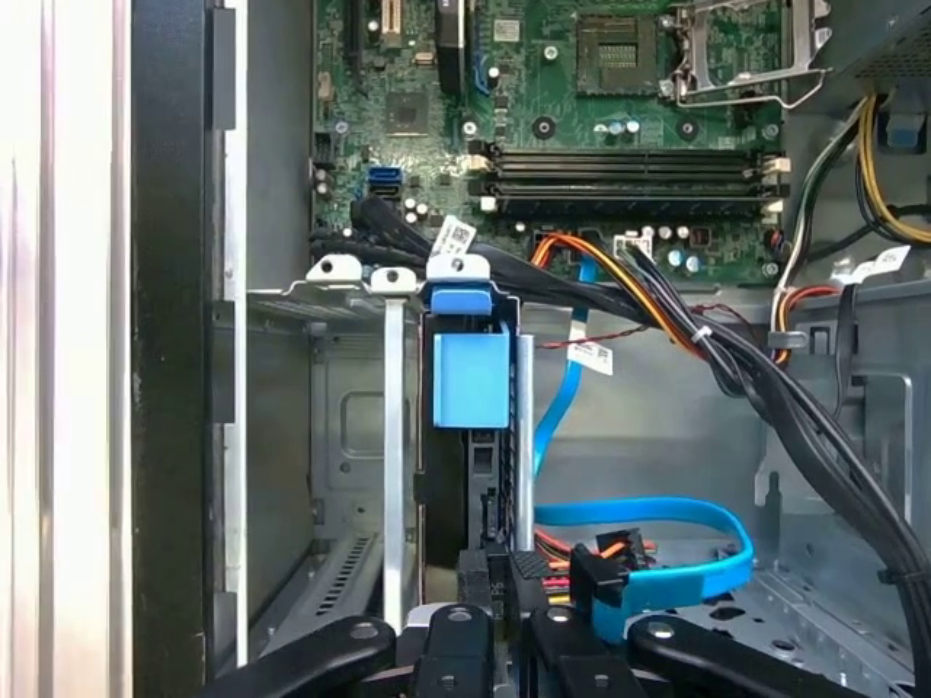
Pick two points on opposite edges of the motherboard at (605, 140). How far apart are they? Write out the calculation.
True size ≈ 24.2 cm
Edges: (315, 135), (782, 144)
Size in pixels = sqrt((782 - 315)^2 + (144 - 135)^2) = 467 px
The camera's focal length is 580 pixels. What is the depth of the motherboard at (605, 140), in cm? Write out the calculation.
Depth = focal length * true size / size in pixels = 580 * 24.2 / 467 = 30.1 cm
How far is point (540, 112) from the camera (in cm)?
30.0
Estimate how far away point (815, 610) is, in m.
0.253
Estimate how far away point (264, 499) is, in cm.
22.4
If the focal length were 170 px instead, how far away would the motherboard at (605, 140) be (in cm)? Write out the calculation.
Depth = focal length * true size / size in pixels = 170 * 24.2 / 467 = 8.8 cm
